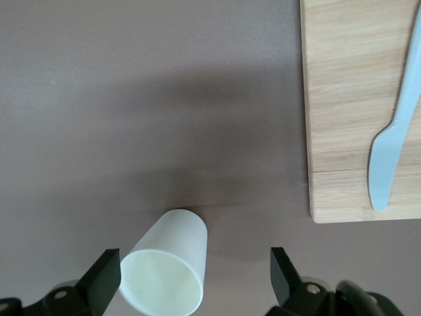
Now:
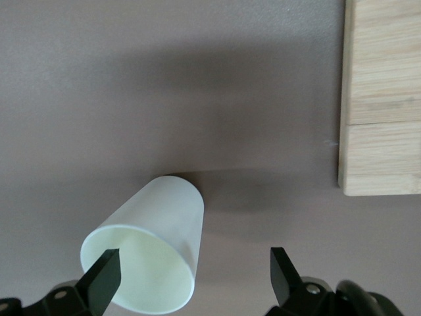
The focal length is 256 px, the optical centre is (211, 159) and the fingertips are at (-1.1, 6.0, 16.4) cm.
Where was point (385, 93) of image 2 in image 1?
[335, 150]
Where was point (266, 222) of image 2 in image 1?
[257, 244]
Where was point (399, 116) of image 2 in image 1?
[346, 166]
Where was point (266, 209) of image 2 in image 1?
[257, 234]
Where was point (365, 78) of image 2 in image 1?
[320, 140]
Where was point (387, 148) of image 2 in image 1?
[341, 188]
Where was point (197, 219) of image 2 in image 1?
[203, 243]
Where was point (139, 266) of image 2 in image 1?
[156, 281]
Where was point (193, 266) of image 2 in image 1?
[203, 278]
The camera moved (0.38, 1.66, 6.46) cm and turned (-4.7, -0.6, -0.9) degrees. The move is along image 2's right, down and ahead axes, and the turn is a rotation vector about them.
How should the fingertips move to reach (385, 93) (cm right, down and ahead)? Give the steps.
Match in image 1: (335, 150)
Lens distortion: small
Corrected for the turn = (335, 150) rotated by (4.7, 0.6, 0.9) degrees = (339, 131)
Parallax in x = 339 − 385 = -46 px
Pixels from centre = 339 − 211 = 128 px
Depth = (focal length × move right − pixels from centre × move ahead) ÷ parallax = (256 × 0.38 − 128 × 6.46) ÷ (-46) = (97.28 − 826.88) ÷ (-46) = -729.6 ÷ (-46) = 15.9 cm
Right of the camera ≈ 11.0 cm
Down from the camera ≈ -4.2 cm
From the fingertips = (right, down, depth) − fingertips = (11.0, -4.2, 15.9) − (-1.1, 6.0, 16.4) = (12.1, -10.2, -0.5) cm
Is that point where the fingertips would close? no
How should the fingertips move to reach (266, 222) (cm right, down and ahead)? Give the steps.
Match in image 1: (257, 244)
Lens distortion: small
Corrected for the turn = (257, 244) rotated by (4.7, 0.6, 0.9) degrees = (258, 222)
Parallax in x = 258 − 266 = -8 px, too small to triangulate
Depth ≈ 22.4 cm
Right of the camera = (x − centre x) × depth ÷ focal length = (266 − 211) × 22.4 ÷ 256 = 4.8 cm
Down from the camera = (y − centre y) × depth ÷ focal length = (222 − 159) × 22.4 ÷ 256 = 5.5 cm
From the fingertips = (right, down, depth) − fingertips = (4.8, 5.5, 22.4) − (-1.1, 6.0, 16.4) = (5.9, -0.5, 6.0) cm
Is that point where the fingertips would close? no
